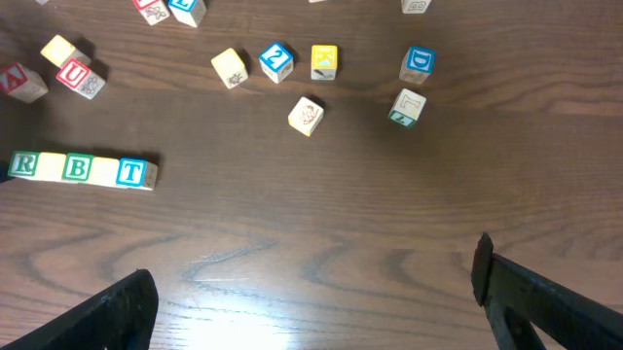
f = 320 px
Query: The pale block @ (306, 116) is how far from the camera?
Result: It's about 36.2 centimetres away.
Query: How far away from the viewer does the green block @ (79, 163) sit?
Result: The depth is 34.8 centimetres.
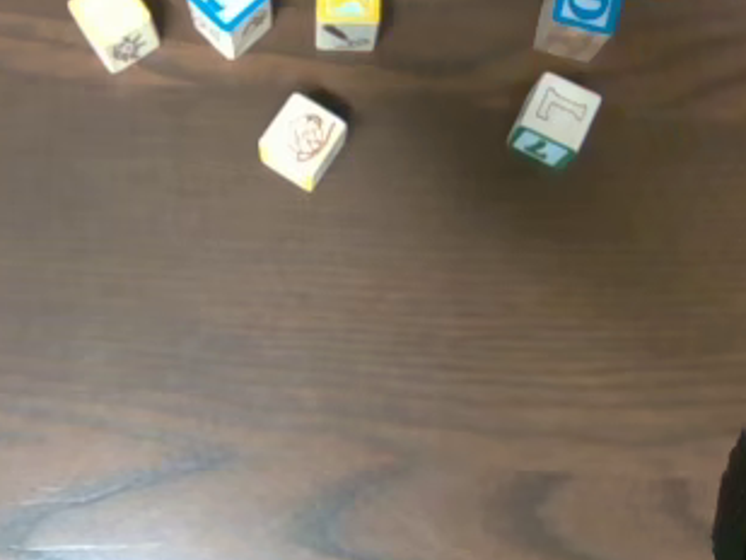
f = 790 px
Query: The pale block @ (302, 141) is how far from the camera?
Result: It's about 36.2 centimetres away.
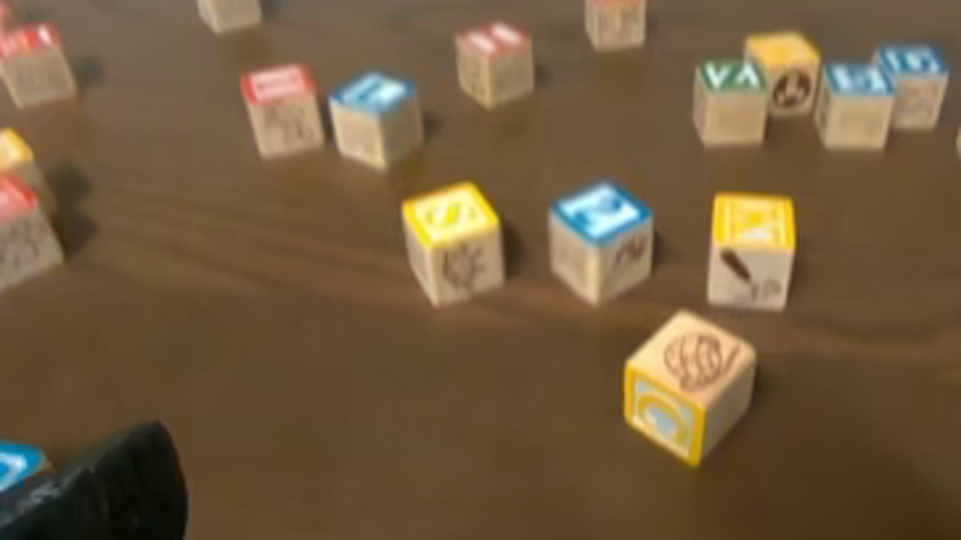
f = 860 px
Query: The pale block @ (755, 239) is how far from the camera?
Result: It's about 31.3 centimetres away.
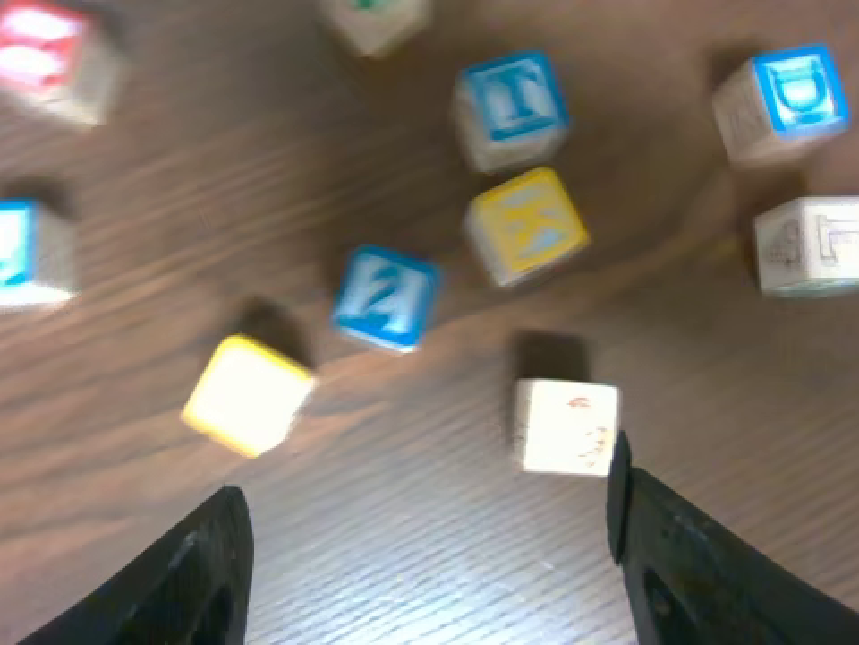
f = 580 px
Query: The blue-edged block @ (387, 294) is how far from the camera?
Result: It's about 19.8 centimetres away.
